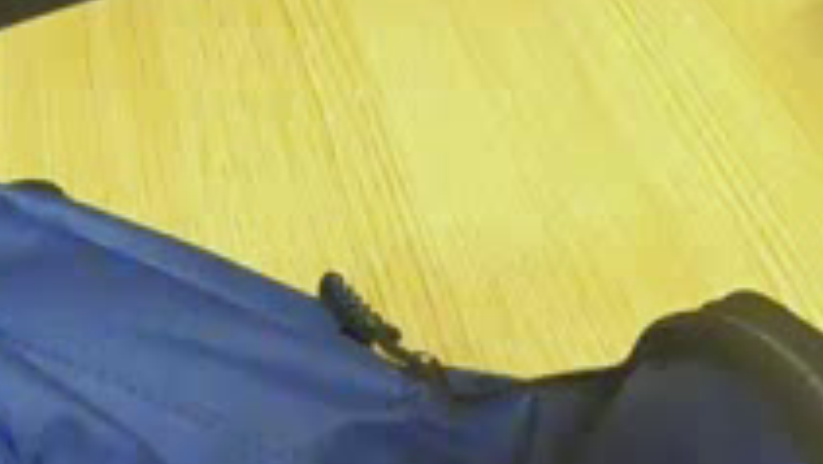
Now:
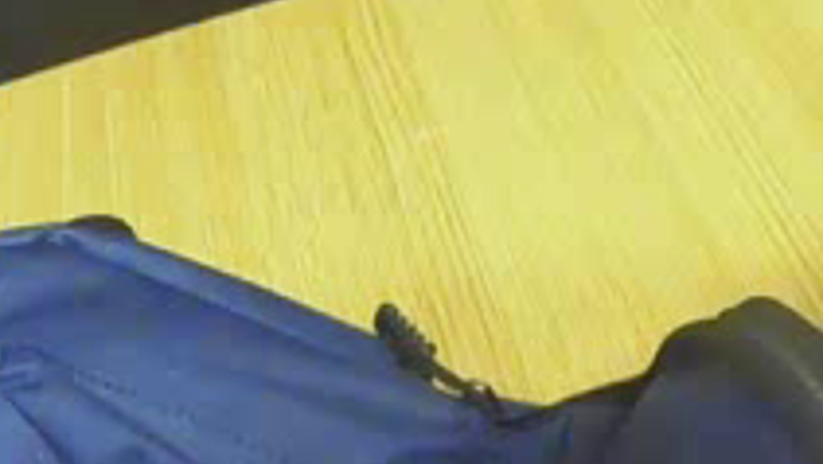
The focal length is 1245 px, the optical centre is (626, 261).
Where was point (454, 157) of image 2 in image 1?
[392, 117]
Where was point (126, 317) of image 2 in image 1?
[62, 282]
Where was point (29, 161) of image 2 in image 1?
out of view
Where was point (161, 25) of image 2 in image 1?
out of view
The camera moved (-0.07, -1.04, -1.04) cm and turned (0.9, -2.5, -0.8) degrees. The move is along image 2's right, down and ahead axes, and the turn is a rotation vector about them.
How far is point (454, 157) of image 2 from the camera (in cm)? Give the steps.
Same point in image 1: (392, 117)
Lens distortion: too large to triangulate
Estimated depth ≈ 55.6 cm
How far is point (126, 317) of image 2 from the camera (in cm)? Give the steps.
Same point in image 1: (62, 282)
Lens distortion: too large to triangulate
Estimated depth ≈ 36.5 cm
